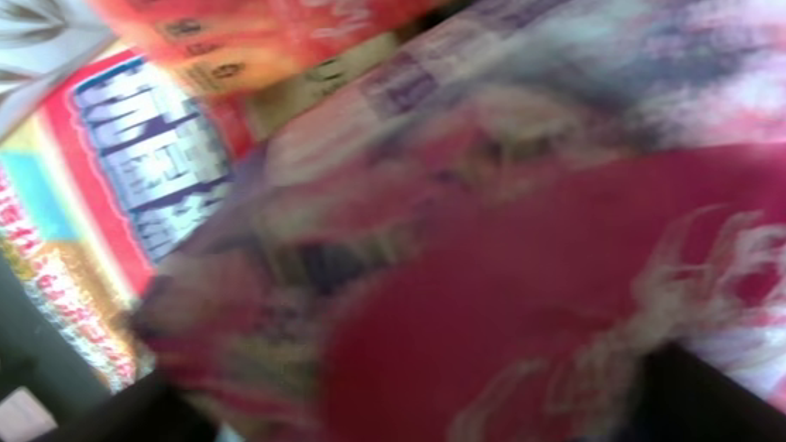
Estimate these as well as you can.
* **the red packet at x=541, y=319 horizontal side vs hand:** Right.
